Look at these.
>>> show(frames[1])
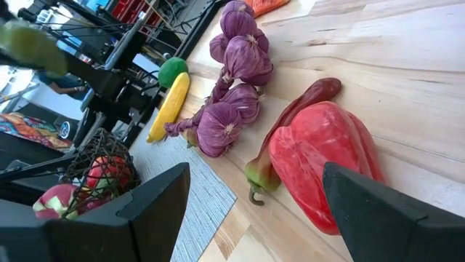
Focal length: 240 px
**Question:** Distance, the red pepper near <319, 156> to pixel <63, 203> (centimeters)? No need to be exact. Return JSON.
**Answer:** {"answer_cm": 44}

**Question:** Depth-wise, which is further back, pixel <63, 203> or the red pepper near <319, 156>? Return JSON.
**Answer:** {"answer": "pixel <63, 203>"}

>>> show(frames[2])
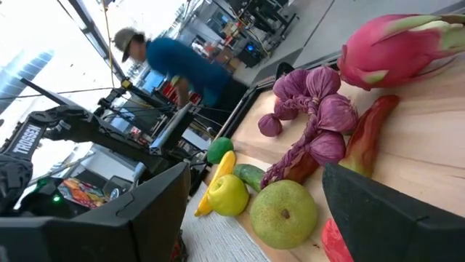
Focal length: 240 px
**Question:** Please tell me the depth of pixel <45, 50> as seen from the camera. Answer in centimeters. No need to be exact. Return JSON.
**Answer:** {"answer_cm": 281}

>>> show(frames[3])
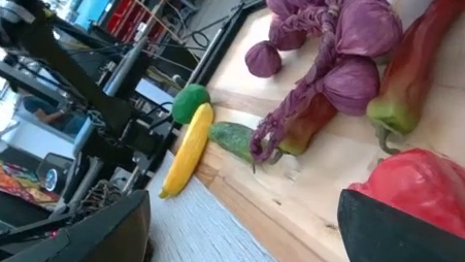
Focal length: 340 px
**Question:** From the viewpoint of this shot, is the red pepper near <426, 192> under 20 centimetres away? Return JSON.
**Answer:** {"answer": true}

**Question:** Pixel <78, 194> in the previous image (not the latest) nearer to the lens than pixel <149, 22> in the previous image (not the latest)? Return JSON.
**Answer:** {"answer": true}

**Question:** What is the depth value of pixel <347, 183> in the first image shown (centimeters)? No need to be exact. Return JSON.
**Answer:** {"answer_cm": 9}

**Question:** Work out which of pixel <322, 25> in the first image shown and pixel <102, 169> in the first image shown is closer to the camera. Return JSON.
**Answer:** {"answer": "pixel <322, 25> in the first image shown"}

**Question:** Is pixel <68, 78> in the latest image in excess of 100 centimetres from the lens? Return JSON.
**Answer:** {"answer": false}

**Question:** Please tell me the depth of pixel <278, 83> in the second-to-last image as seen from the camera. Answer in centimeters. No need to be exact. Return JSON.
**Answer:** {"answer_cm": 43}

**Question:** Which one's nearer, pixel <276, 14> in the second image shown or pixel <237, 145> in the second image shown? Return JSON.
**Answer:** {"answer": "pixel <237, 145> in the second image shown"}

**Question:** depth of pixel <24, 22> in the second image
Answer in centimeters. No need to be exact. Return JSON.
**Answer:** {"answer_cm": 254}

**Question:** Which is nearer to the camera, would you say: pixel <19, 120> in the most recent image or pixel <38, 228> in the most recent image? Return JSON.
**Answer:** {"answer": "pixel <38, 228> in the most recent image"}

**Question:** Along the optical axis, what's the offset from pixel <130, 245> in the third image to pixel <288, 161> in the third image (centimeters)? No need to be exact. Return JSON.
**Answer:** {"answer_cm": 26}

